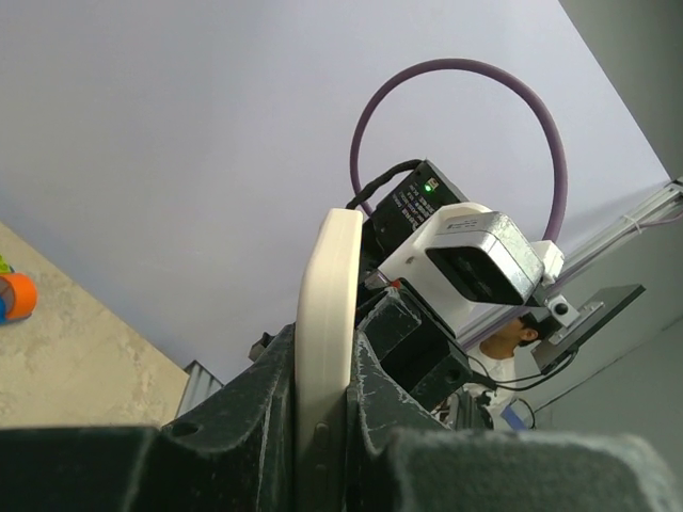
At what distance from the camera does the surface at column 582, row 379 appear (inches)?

The camera is 113.4 inches from the surface at column 582, row 379.

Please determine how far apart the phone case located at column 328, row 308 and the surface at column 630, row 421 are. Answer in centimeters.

About 316.0 centimeters, straight-line.

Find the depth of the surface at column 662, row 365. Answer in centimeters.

The surface at column 662, row 365 sits about 269.5 centimeters away.

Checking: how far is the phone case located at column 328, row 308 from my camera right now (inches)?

Depth: 4.0 inches.

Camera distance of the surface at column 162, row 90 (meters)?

Looks like 0.709 meters.

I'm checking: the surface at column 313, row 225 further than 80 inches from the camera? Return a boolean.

False

